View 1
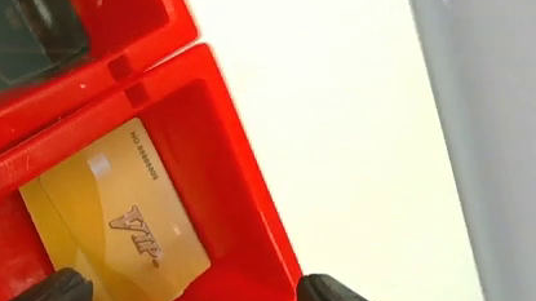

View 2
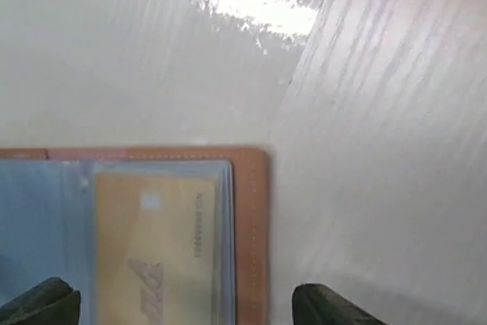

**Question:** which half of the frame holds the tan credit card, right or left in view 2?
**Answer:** Left

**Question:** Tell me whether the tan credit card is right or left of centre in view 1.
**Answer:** Left

